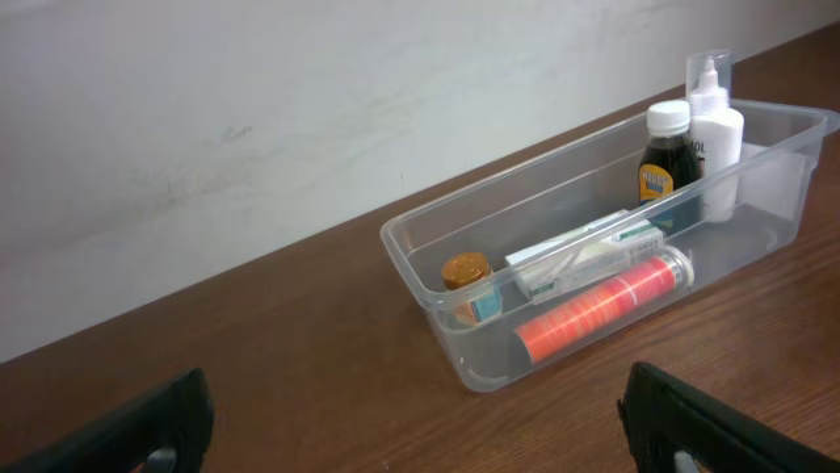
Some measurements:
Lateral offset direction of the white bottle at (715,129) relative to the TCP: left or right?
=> right
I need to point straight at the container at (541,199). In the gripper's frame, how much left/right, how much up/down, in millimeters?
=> 111 millimeters to the right; 67 millimeters down
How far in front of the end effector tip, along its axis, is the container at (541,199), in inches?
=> 11.6 inches
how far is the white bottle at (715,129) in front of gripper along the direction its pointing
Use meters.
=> 0.276 meters
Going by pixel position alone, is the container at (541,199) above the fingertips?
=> yes
